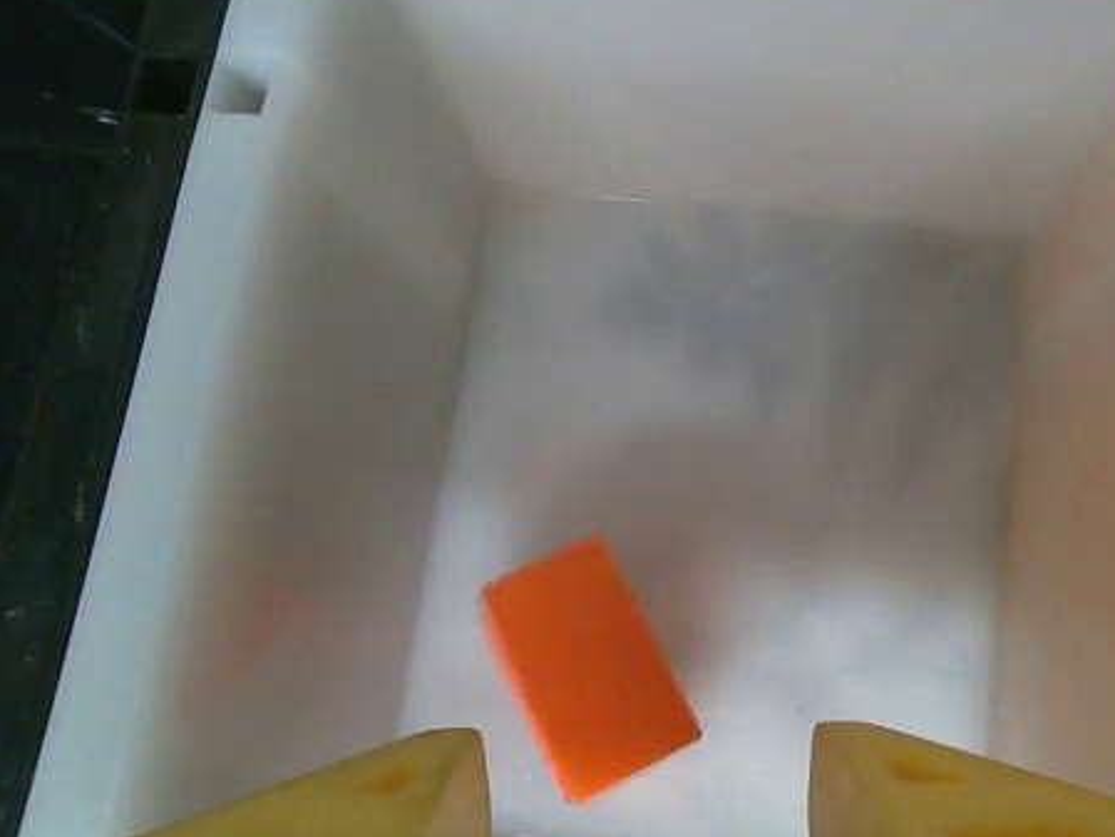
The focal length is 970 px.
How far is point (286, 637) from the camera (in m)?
0.123
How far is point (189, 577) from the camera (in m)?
0.100
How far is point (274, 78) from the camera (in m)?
0.110
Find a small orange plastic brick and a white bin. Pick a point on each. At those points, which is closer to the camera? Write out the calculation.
Small orange plastic brick: at (607, 706), depth: about 13.3 cm
White bin: at (838, 234), depth: about 17.9 cm
Compare the depths: 13.3 < 17.9
Closer: small orange plastic brick
